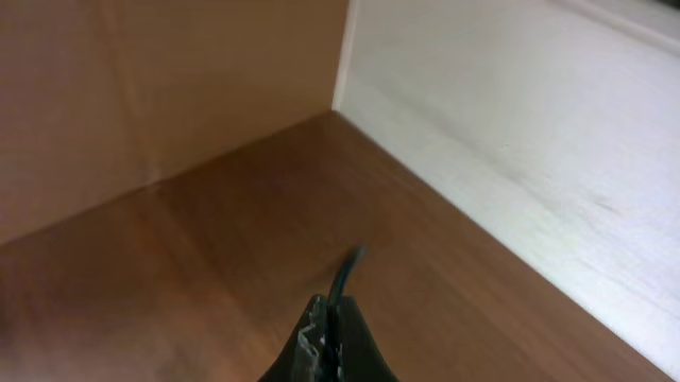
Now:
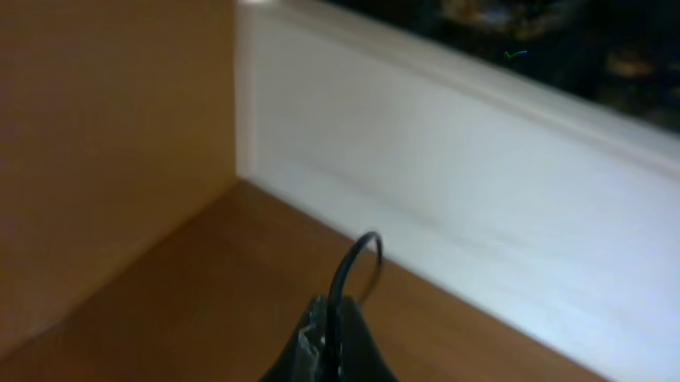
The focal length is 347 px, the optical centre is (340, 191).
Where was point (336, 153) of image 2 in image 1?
[429, 88]
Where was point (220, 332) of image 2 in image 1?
[286, 228]
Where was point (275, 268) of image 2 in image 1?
[346, 191]
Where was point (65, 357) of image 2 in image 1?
[162, 210]
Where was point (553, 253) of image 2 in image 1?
[659, 226]
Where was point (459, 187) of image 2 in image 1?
[557, 134]
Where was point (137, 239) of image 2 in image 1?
[233, 134]
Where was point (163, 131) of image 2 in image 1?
[273, 34]
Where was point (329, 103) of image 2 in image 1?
[433, 31]
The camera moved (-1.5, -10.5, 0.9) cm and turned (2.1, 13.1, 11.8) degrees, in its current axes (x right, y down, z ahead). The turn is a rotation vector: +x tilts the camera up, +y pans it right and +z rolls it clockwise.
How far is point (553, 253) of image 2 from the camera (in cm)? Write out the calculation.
In image 1: (659, 226)
Lens distortion: small
With the camera's turn undone = (659, 226) rotated by (-2.1, -13.1, -11.8) degrees = (538, 184)
Disparity in y = 184 - 253 = -69 px
Pixels from centre = 184 - 191 = -7 px
Depth = (focal length * move down - pixels from centre * move ahead) / disparity = (347 * (-10.5) - (-7) * 0.9) / (-69) = (-3643.5 - (-6.3)) / (-69) = -3637.2 / (-69) = 52.7 cm
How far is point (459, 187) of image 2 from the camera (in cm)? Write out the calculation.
In image 1: (557, 134)
Lens distortion: small
With the camera's turn undone = (557, 134) rotated by (-2.1, -13.1, -11.8) degrees = (446, 121)
Disparity in y = 121 - 187 = -66 px
Pixels from centre = 121 - 191 = -70 px
Depth = (focal length * move down - pixels from centre * move ahead) / disparity = (347 * (-10.5) - (-70) * 0.9) / (-66) = (-3643.5 - (-63)) / (-66) = -3580.5 / (-66) = 54.2 cm
